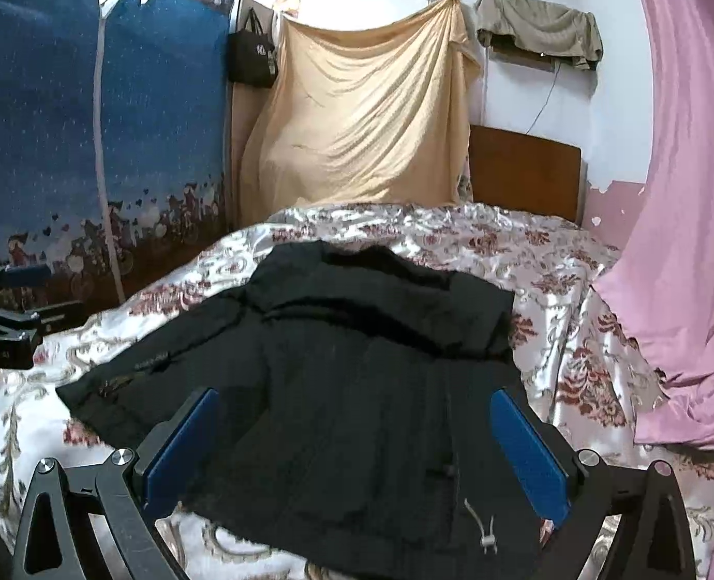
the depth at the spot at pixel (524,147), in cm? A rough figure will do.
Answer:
about 154 centimetres
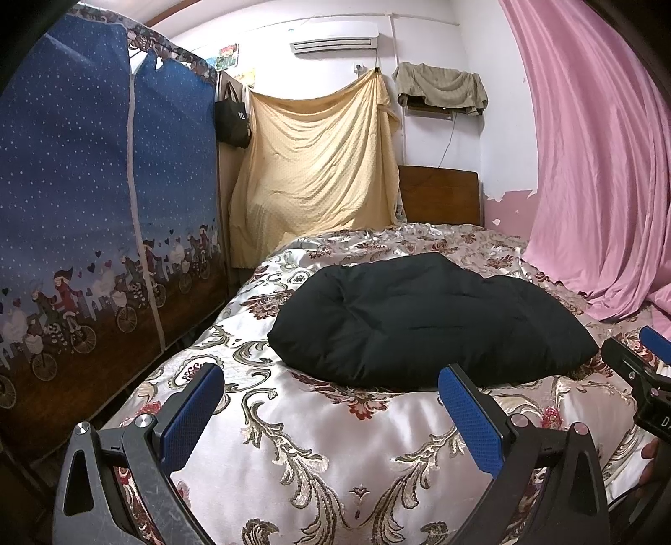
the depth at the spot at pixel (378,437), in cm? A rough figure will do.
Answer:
about 18 centimetres
